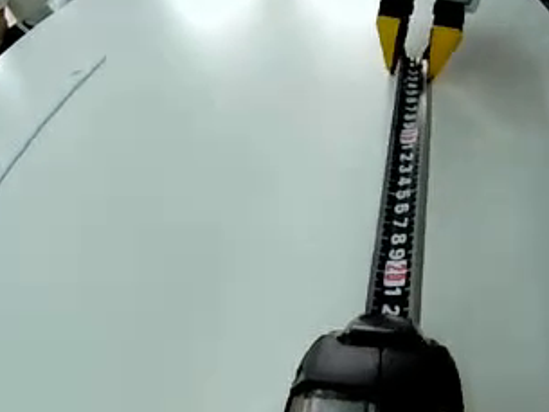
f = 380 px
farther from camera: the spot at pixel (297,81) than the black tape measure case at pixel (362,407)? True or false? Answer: true
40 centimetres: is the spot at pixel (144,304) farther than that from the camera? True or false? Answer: false
